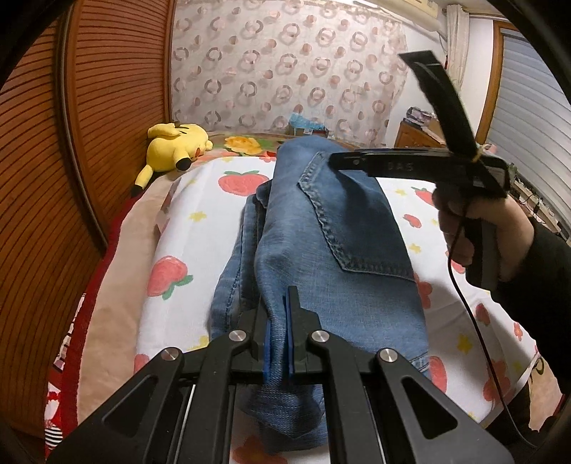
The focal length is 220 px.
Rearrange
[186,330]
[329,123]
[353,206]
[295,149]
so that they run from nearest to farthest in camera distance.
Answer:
[186,330], [353,206], [295,149], [329,123]

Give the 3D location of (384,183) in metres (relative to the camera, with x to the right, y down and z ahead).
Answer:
(0.187, -0.102, 0.350)

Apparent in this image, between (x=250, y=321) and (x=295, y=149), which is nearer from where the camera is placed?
(x=250, y=321)

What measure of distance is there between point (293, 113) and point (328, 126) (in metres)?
0.325

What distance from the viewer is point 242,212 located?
0.797ft

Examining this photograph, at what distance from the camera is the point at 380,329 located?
0.120 m

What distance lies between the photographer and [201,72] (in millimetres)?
1308

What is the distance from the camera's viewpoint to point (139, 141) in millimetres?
629

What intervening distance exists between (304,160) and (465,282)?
242mm

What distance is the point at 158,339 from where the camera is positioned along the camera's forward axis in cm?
13.1

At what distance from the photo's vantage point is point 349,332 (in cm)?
11.7

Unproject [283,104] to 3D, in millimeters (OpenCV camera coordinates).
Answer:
(41, -1121, 1566)

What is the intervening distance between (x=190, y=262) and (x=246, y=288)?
63mm

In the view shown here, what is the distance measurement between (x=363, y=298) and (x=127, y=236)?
0.523m

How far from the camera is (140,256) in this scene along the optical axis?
1.361ft

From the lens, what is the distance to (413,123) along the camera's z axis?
1522 millimetres

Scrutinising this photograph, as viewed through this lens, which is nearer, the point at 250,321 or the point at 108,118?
the point at 250,321

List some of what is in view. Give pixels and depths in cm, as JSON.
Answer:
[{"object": "blue jeans", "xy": [331, 250], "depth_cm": 14.8}, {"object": "strawberry-print sheet", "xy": [185, 228], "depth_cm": 21.2}, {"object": "yellow plush toy", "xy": [175, 146], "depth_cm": 65.9}]
